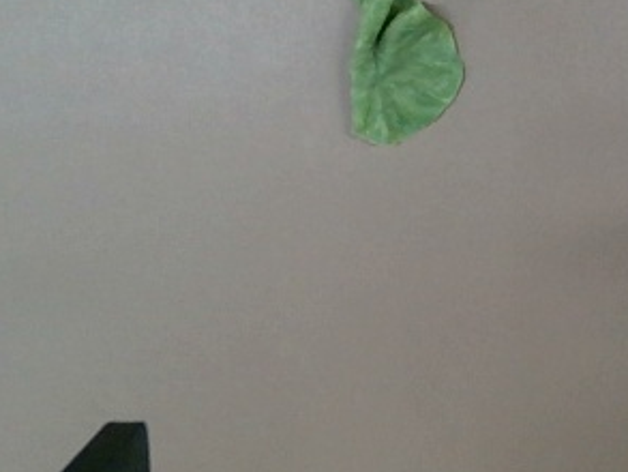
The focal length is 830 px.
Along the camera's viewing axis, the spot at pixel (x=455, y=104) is 580 mm out.
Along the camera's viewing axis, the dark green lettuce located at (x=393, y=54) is 568 mm out.
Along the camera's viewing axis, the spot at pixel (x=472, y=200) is 593 mm out.
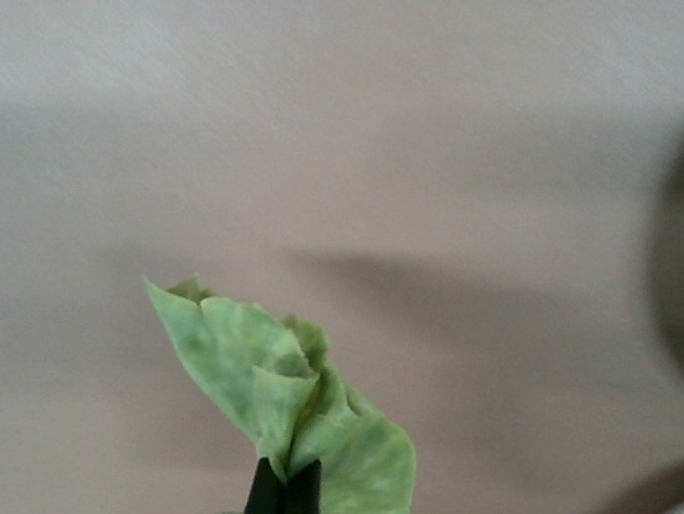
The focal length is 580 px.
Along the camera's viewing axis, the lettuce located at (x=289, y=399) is 152 mm out.
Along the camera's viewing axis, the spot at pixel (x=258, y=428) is 156 mm out.
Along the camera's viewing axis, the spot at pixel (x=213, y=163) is 261 mm out.
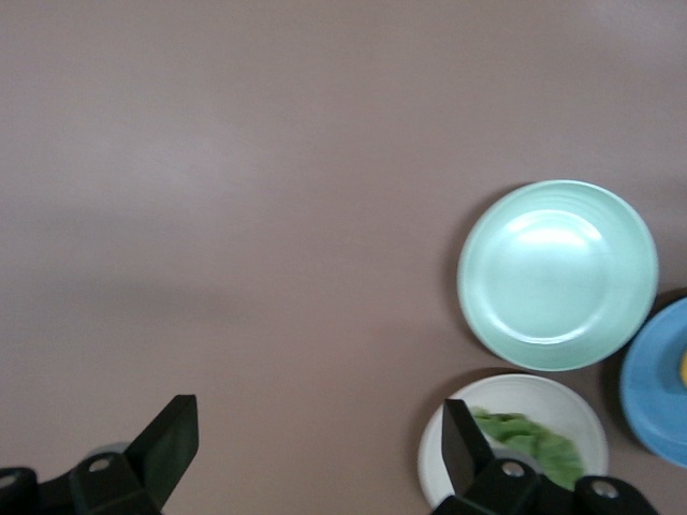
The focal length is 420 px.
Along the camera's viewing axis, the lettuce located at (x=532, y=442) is 455 mm out.
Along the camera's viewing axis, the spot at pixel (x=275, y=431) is 476 mm out.
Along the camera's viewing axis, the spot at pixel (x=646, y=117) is 429 mm out.
